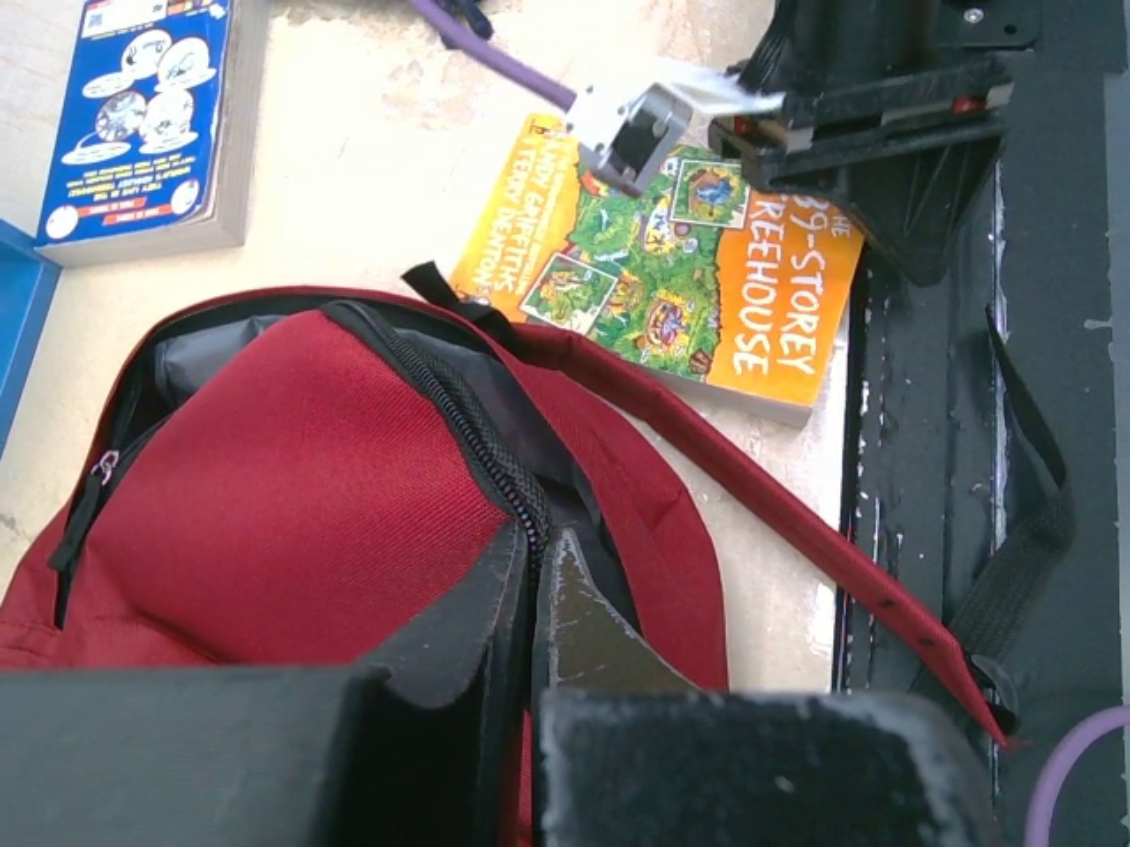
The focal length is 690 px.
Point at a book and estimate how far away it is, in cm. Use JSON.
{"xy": [708, 281], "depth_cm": 34.7}
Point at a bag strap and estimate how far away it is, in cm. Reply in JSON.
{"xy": [551, 348], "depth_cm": 33.9}
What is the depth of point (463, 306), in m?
0.33
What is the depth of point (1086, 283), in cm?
33.2
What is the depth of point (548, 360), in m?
0.34
